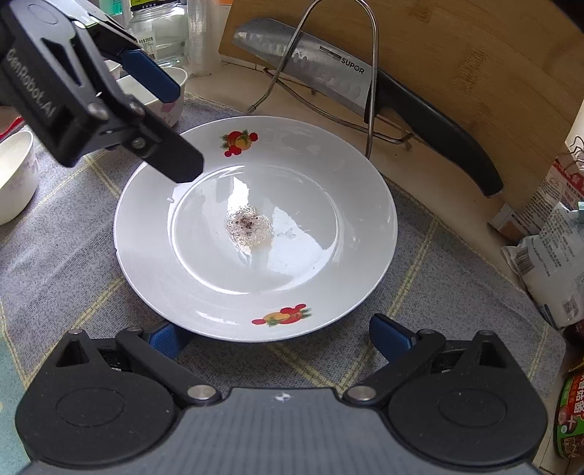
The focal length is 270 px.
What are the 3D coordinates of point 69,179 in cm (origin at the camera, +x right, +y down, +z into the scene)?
(-20.9, -6.7, 19.4)

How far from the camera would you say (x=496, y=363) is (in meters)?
0.062

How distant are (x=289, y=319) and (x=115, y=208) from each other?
15.8cm

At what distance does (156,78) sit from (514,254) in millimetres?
337

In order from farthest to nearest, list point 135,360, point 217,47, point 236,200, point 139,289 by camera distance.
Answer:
point 217,47 → point 236,200 → point 139,289 → point 135,360

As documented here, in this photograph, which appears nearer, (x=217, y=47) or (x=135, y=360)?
(x=135, y=360)

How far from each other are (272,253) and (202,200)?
6.7 centimetres

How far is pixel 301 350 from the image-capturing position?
0.142 meters

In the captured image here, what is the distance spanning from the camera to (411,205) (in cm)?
20.9

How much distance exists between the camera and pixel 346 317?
6.12 inches

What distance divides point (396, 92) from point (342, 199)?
94mm

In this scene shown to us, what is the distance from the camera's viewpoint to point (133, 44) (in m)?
0.120

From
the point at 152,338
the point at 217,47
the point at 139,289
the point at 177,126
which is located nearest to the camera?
the point at 152,338

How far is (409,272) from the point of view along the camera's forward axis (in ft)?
0.582

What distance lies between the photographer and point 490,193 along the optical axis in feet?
0.512

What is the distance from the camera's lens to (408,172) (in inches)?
9.51

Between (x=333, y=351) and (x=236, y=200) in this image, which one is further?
(x=236, y=200)

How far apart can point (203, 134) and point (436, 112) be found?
180 millimetres

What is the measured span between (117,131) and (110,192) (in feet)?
0.503

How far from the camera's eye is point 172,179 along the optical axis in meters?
0.111

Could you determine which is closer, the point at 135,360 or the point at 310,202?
the point at 135,360

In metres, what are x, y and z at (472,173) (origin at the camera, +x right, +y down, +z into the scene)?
(0.134, -0.055, 0.160)

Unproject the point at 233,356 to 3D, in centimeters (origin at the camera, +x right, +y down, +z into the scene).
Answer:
(-2.9, 5.7, 13.6)
